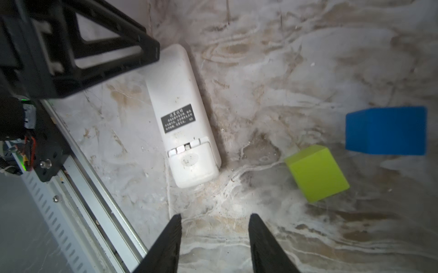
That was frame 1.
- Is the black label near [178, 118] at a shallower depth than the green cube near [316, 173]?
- nope
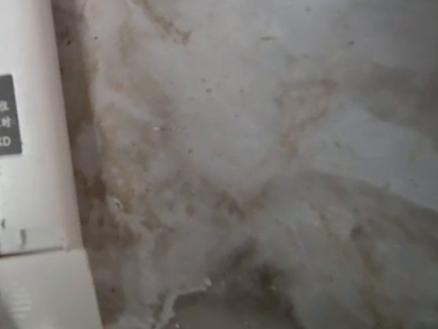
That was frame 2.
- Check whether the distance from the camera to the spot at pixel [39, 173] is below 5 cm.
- nope
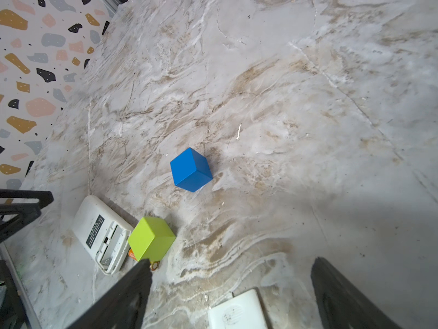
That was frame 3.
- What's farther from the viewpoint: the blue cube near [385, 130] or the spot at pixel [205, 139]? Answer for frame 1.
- the spot at pixel [205, 139]
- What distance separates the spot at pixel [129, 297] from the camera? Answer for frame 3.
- 7.9 cm
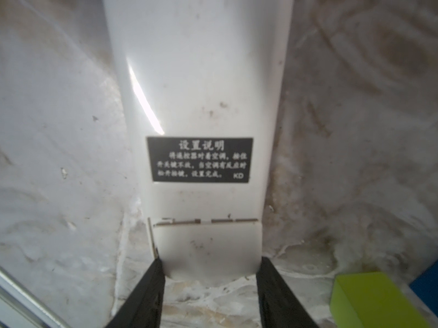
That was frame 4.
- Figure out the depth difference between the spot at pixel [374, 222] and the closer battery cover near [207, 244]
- 2.2 cm
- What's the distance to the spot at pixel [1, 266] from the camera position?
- 11.0 cm
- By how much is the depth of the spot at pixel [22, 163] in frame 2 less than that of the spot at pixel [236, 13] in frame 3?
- 19.2 cm
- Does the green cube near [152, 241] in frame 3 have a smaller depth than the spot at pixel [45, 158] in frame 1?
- yep
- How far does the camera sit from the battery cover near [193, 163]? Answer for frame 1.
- 15.2 cm
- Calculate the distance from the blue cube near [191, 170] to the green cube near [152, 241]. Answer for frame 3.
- 7.4 cm
